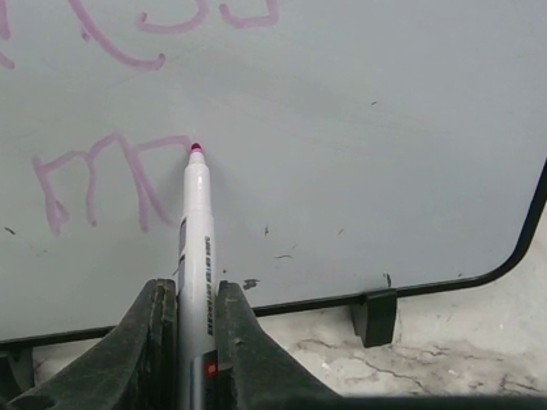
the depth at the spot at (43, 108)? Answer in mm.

approximately 167 mm

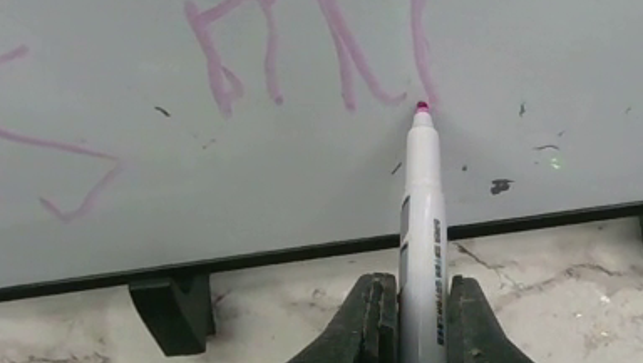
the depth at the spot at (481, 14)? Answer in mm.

approximately 167 mm

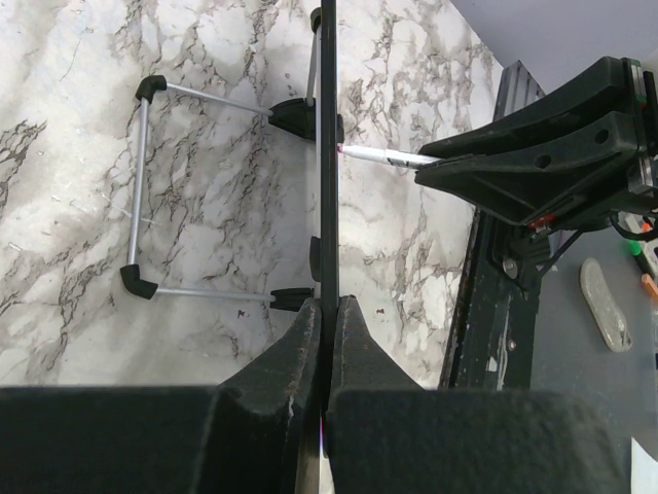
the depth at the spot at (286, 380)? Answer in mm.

approximately 80 mm

